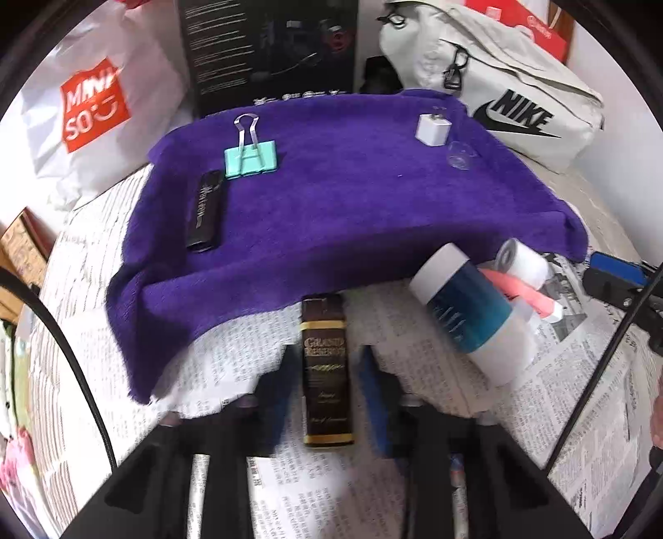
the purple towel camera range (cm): 16.6
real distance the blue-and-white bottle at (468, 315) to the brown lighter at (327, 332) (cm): 6.9
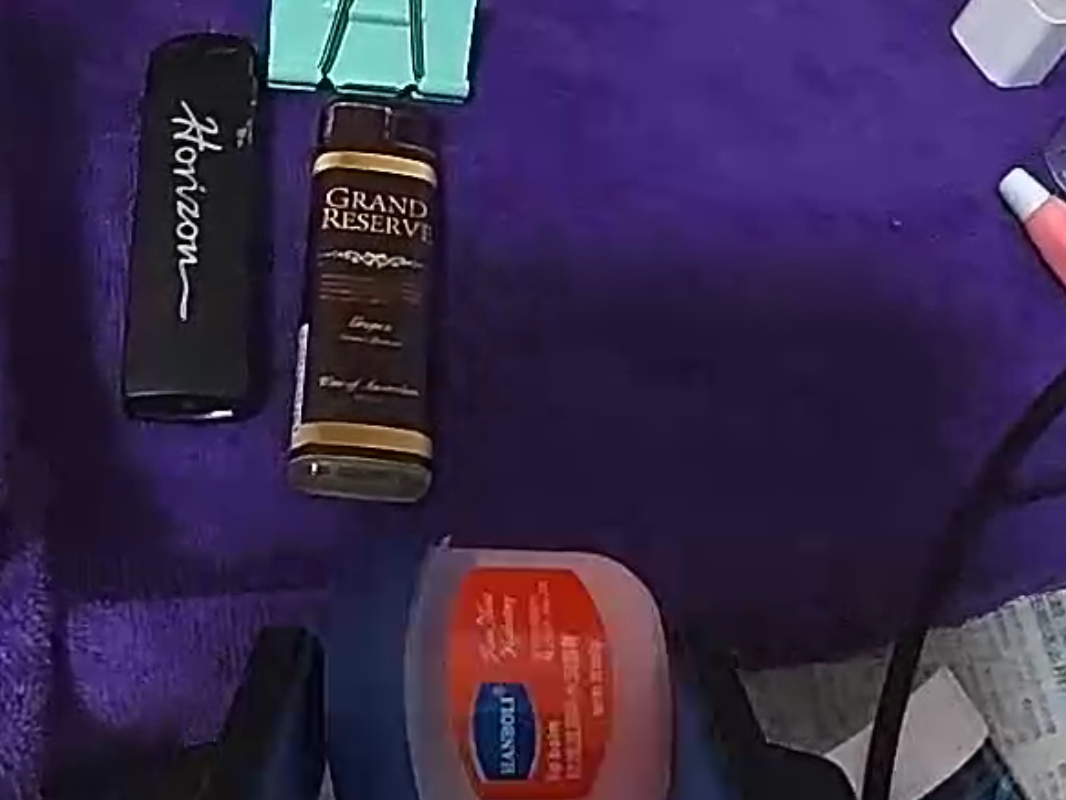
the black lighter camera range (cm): 18.2
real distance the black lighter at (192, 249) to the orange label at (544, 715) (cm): 10.8
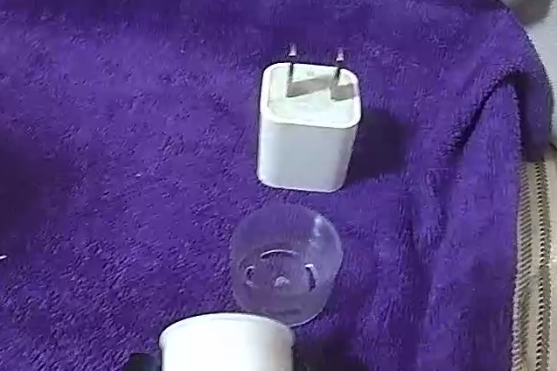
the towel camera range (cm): 16.0
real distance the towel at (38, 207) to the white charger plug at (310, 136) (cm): 8.5
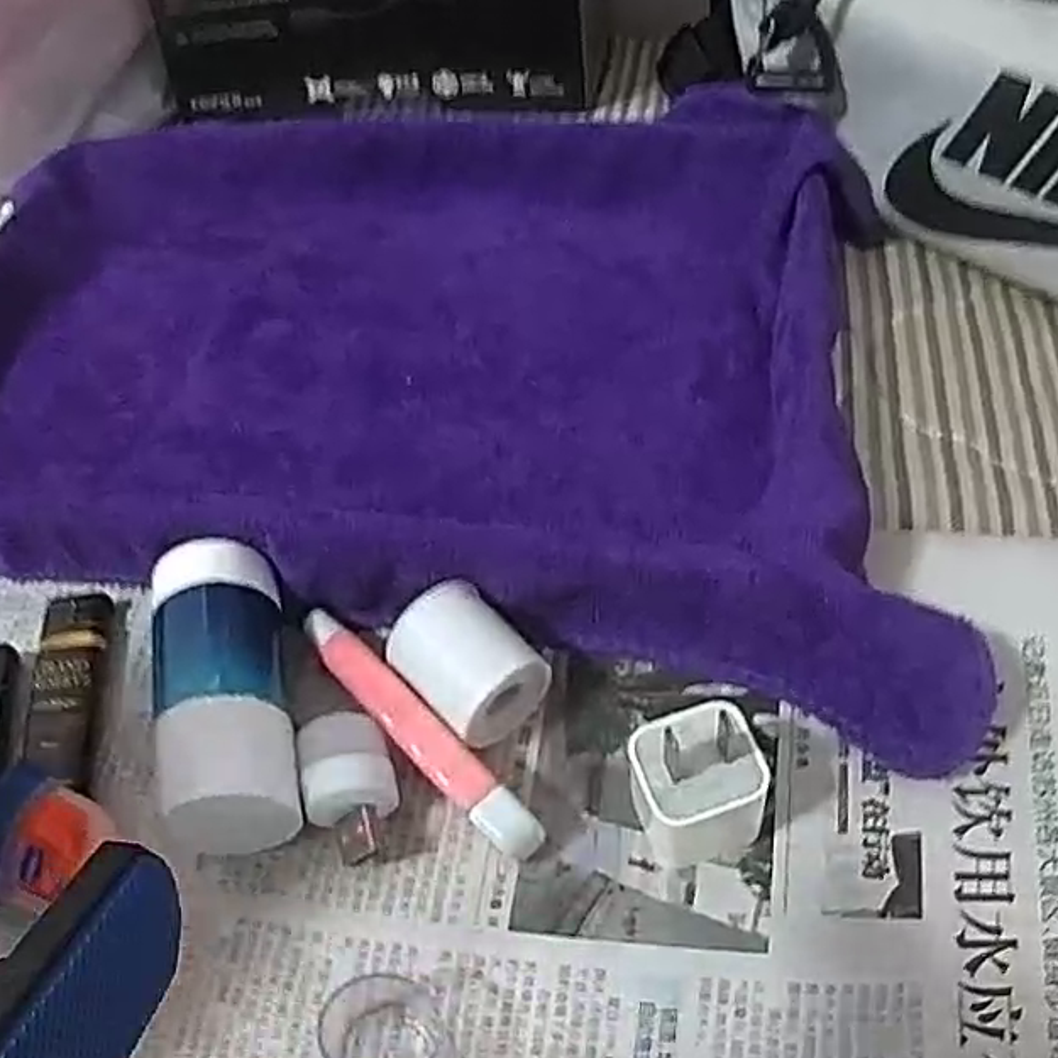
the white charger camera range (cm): 22.2
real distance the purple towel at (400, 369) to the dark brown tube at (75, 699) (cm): 15.2
